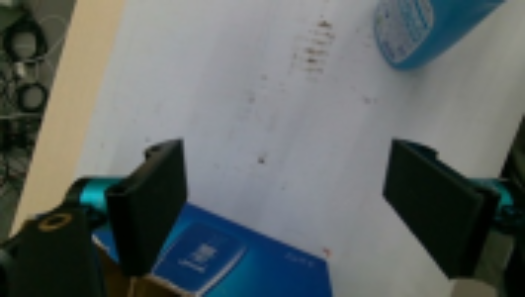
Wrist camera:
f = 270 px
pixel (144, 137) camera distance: 14 inches
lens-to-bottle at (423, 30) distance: 9 inches
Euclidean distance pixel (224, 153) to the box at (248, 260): 5 inches
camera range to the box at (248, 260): 10 inches
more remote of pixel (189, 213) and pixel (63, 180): pixel (63, 180)
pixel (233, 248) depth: 11 inches
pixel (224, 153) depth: 13 inches
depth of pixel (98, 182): 3 inches
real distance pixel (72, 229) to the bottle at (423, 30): 10 inches
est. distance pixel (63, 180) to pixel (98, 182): 16 inches
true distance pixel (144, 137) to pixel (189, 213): 5 inches
